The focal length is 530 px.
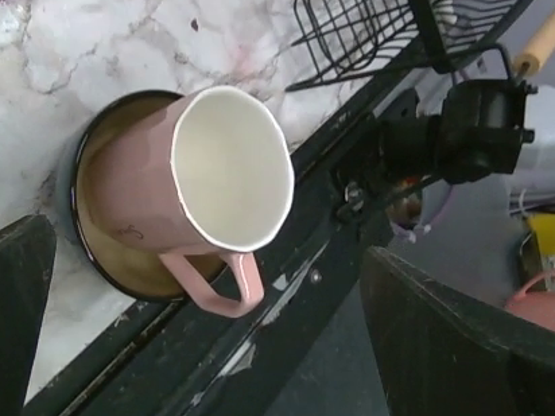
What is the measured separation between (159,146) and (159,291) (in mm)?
93

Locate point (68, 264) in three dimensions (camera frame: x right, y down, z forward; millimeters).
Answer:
(-132, 36, 321)

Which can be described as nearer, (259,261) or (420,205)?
(259,261)

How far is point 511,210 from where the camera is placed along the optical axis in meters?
0.857

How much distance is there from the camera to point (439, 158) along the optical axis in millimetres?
511

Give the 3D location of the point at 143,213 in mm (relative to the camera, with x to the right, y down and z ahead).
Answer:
(-68, 3, 263)

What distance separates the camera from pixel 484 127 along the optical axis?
0.475 metres

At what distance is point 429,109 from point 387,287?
0.591m

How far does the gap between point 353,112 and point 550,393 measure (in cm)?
51.2

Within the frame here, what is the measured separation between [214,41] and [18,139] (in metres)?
0.185

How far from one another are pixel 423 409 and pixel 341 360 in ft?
1.385

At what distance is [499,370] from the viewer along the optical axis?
8.1 centimetres

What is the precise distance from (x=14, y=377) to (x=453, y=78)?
0.693 m

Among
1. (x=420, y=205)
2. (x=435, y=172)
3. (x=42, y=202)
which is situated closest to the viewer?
(x=42, y=202)

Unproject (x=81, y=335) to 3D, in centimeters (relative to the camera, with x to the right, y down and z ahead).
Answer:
(-12.4, 8.1, 32.5)

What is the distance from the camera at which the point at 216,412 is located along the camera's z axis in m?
0.401

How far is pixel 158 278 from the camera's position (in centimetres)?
31.3

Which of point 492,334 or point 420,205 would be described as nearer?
point 492,334

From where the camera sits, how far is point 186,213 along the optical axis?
23.7cm

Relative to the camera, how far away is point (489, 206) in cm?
79.9

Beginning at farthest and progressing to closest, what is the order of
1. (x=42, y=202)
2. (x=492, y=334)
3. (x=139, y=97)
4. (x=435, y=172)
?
(x=435, y=172) > (x=42, y=202) > (x=139, y=97) > (x=492, y=334)

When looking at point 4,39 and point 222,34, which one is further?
point 222,34

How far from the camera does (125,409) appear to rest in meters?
0.347
